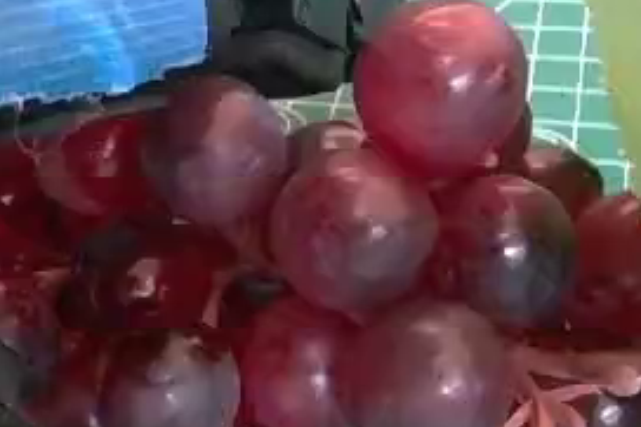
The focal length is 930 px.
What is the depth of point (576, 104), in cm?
18.0
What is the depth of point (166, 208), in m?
0.11
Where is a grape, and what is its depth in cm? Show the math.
Pixel: (375, 300)
Edges: (287, 182), (416, 286)
Size in the image = √((416 - 287)² + (286 - 182)²) = 166 px
True size ≈ 1.9 cm
Depth = focal length × true size / size in the image = 930 × 1.9 / 166 = 10.6 cm
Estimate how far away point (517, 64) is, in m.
0.10
